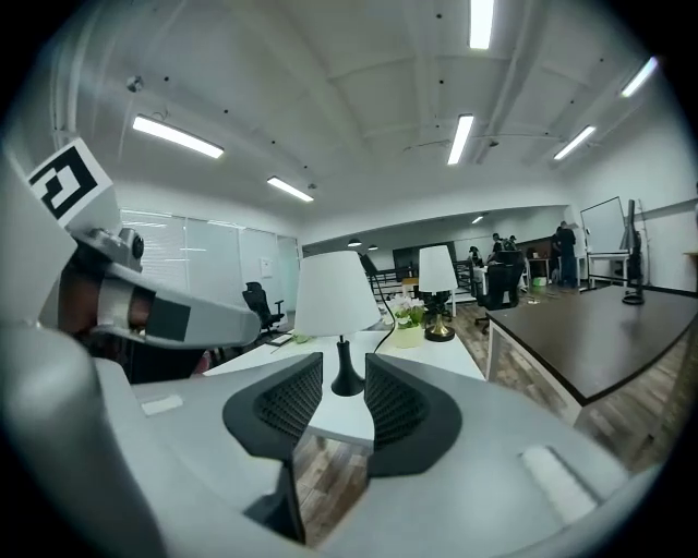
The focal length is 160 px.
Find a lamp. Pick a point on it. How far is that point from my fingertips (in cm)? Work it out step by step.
Where the fingertips would meet: pixel (337, 350), depth ≈ 10.7 cm
Lamp: pixel (336, 295), depth ≈ 32.3 cm
Forward = object depth − fingertip depth = 32.3 − 10.7 = 21.6 cm
Right of the fingertips ≈ -1.5 cm
Down from the fingertips ≈ -0.9 cm
Distance = √(forward² + right² + down²) = √(21.6² + (-1.5)² + (-0.9)²) = 21.7 cm
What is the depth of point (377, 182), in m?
3.886
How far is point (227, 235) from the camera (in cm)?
280.6
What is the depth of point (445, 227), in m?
4.313
